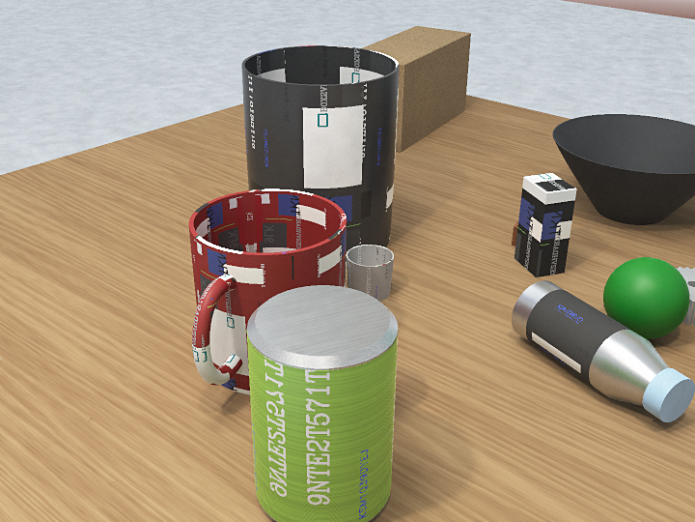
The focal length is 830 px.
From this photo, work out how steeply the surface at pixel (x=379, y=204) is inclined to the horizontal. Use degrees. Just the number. 89
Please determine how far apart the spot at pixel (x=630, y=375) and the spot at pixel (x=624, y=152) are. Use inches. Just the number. 15.2
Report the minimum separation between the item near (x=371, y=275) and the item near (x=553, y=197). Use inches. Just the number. 4.6
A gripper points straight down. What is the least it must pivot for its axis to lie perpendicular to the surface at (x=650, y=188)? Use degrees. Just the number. 56
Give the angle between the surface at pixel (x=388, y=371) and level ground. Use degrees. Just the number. 90
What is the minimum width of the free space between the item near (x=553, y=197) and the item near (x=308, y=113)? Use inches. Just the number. 4.2
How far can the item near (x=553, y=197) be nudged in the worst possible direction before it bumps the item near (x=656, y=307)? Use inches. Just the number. 2.6
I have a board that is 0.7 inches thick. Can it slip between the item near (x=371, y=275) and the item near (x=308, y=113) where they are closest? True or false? true
